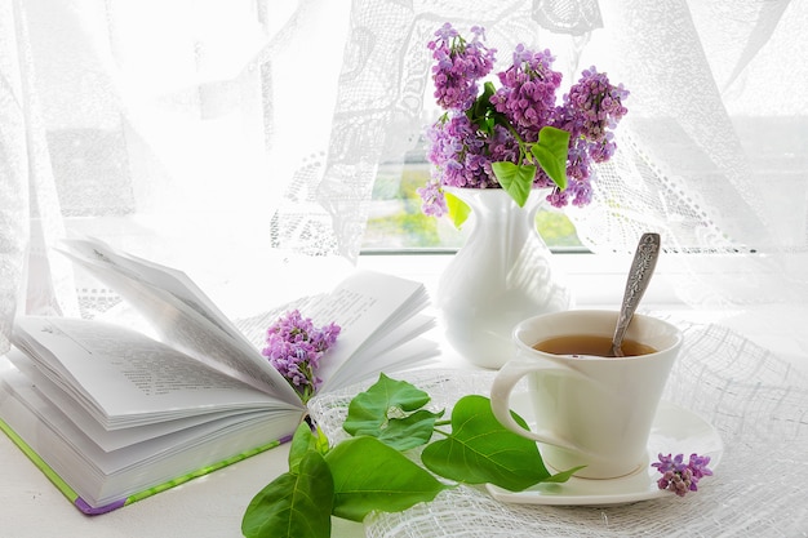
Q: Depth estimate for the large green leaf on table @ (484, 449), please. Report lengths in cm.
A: That's 77cm.
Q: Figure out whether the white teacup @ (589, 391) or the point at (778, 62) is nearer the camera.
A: Going with the white teacup @ (589, 391).
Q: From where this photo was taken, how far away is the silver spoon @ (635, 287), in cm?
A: About 82cm from the camera.
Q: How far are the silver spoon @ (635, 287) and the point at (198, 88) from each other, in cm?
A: Roughly 39cm.
